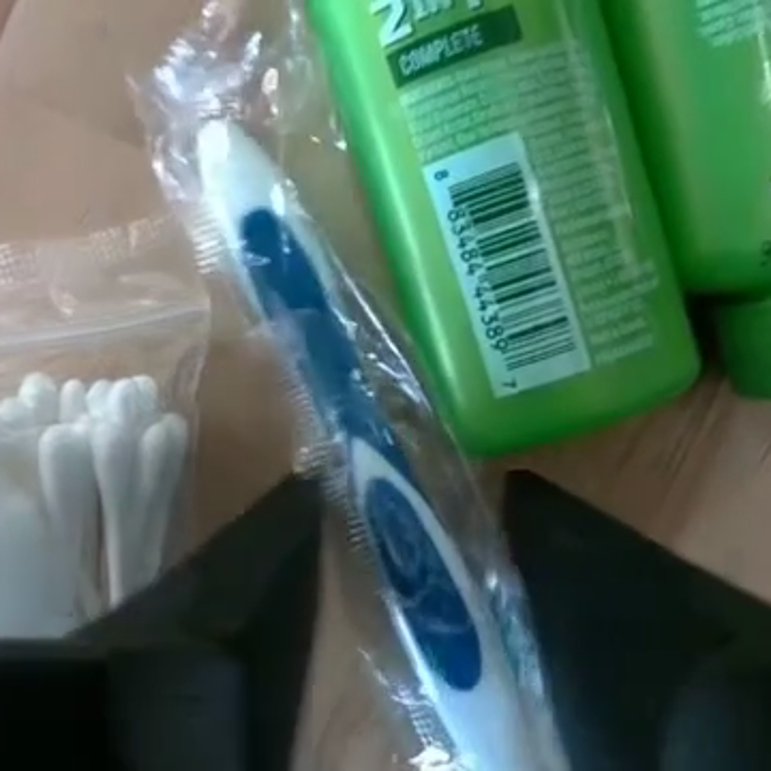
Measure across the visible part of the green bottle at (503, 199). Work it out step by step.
Actual size ≈ 3.5 cm
Edges: (383, 235), (640, 160)
Size in pixels = √((640 - 383)² + (235 - 160)²) = 268 px
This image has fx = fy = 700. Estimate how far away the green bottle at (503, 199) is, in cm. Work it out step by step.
Distance = focal length · actual size / size in pixels = 700 · 3.5 / 268 = 9.1 cm
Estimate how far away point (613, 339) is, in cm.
9.3
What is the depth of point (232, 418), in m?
0.108
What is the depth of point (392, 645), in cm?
10.9
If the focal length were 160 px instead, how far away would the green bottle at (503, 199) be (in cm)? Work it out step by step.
Distance = focal length · actual size / size in pixels = 160 · 3.5 / 268 = 2.1 cm
